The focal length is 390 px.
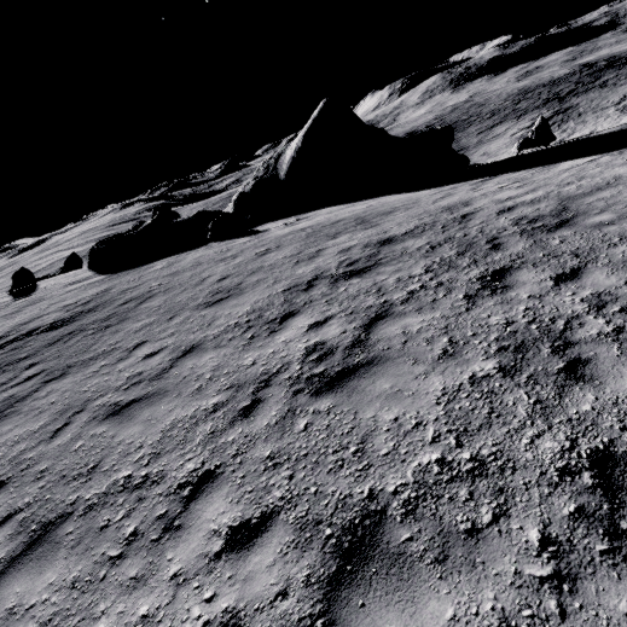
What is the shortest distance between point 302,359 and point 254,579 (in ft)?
11.1

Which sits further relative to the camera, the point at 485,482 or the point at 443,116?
the point at 443,116

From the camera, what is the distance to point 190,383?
23.1ft

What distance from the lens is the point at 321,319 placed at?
765 centimetres

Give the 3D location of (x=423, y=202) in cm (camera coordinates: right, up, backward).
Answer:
(406, 417, -1443)

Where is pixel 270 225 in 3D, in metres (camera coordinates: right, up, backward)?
(-2.41, 4.84, -20.68)

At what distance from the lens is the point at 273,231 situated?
57.0 ft

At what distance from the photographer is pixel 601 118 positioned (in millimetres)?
37227

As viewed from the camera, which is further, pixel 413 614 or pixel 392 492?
pixel 392 492

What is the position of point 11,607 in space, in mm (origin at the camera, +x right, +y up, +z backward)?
(-3220, -3111, -4128)

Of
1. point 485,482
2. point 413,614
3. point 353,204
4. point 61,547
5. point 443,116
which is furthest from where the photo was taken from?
point 443,116

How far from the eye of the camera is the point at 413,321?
647 cm

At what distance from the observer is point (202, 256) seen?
16.4 metres

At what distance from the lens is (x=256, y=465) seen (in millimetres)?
4775

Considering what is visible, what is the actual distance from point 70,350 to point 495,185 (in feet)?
47.5

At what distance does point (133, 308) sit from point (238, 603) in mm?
10972

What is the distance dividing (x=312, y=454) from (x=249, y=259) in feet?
32.5

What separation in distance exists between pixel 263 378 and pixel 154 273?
39.9 ft

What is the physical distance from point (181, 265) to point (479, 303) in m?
13.0

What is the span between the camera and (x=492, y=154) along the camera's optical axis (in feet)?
138

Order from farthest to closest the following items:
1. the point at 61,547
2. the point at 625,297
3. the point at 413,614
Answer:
the point at 625,297
the point at 61,547
the point at 413,614

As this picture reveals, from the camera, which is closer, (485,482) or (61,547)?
(485,482)

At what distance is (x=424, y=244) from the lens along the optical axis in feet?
31.1
